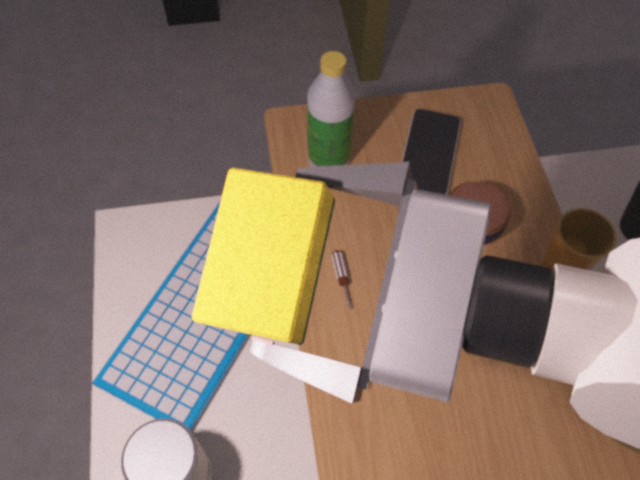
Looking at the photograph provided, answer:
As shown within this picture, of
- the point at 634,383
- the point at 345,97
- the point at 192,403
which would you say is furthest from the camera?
the point at 345,97

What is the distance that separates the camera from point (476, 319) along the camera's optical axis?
0.371 m

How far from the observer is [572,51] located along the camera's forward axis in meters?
2.050

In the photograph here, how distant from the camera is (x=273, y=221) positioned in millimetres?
418

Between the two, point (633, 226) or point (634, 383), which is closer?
point (634, 383)

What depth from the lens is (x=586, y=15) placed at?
2.134 metres

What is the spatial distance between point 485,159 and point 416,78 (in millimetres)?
1111

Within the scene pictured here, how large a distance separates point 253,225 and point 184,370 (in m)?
0.391

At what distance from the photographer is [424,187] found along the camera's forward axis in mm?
903

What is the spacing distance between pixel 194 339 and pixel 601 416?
0.511 meters

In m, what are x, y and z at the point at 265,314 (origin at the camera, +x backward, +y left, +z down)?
(-0.406, 0.034, 0.047)

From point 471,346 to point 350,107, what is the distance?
492mm

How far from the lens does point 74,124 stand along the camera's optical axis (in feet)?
6.142

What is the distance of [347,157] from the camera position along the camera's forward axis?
90.6 centimetres

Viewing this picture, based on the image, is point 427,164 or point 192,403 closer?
point 192,403

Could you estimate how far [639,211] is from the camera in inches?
32.39

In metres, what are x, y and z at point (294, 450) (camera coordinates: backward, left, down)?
(-0.732, 0.029, 0.238)
